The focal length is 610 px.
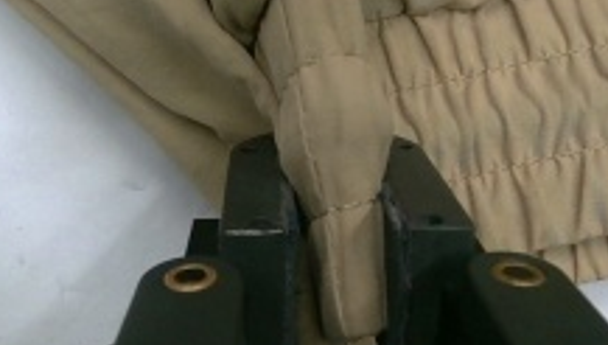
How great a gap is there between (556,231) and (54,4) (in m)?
0.102

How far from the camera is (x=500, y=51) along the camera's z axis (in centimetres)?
12.4

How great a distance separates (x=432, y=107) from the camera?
0.119m

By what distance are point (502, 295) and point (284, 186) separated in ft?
0.122

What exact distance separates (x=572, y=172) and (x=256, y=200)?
0.066 meters

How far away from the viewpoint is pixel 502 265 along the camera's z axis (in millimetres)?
80

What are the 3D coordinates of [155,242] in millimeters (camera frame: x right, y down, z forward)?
(-31, 14, 123)

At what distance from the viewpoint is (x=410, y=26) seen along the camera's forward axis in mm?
127

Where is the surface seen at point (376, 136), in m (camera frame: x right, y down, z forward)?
(0.011, -0.005, 0.094)

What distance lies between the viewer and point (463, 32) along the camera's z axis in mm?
125

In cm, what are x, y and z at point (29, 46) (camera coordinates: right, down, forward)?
(-5.9, -2.7, 13.1)

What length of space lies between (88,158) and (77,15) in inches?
1.17

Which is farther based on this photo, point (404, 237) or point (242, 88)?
point (242, 88)

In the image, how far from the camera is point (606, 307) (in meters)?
0.122

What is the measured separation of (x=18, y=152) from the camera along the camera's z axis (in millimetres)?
125

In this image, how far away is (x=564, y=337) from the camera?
6.6 centimetres

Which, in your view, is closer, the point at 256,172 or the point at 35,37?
the point at 256,172

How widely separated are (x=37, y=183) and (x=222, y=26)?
52mm

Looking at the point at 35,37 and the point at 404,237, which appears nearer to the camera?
the point at 404,237

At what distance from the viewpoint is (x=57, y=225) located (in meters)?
0.122

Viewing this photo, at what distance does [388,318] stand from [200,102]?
0.052 metres
